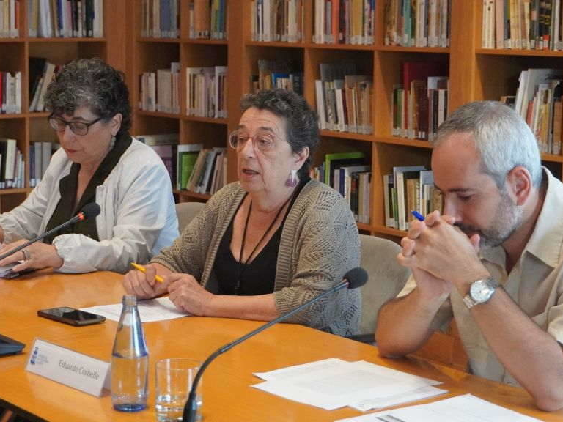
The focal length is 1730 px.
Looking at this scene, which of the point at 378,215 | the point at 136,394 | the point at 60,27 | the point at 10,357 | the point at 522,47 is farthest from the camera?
the point at 60,27

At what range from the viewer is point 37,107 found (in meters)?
10.1

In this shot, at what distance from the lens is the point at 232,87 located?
9140 mm

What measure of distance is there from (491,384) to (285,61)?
18.6ft

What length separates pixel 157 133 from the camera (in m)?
10.6

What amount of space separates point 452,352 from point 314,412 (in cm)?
94

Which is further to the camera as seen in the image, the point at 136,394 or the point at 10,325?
the point at 10,325

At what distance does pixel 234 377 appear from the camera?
3.60m

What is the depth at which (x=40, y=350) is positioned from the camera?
12.1 feet

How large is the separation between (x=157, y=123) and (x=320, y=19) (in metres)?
2.55

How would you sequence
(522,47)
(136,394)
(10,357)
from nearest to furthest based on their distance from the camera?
1. (136,394)
2. (10,357)
3. (522,47)

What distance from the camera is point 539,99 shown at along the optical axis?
265 inches

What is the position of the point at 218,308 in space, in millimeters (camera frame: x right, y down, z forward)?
(-161, 250, 4449)

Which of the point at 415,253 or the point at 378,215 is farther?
the point at 378,215

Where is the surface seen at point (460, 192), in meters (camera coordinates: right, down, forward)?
(0.36, -0.04, 3.48)

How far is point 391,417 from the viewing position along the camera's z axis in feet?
10.3

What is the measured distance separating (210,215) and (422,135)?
2578 mm

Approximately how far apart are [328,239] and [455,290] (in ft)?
2.71

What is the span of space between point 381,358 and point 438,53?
13.9ft

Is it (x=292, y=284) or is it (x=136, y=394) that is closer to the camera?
(x=136, y=394)

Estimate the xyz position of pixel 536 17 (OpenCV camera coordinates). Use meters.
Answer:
(0.98, -0.74, 6.65)

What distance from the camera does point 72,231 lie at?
240 inches

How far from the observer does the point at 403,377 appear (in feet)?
11.7
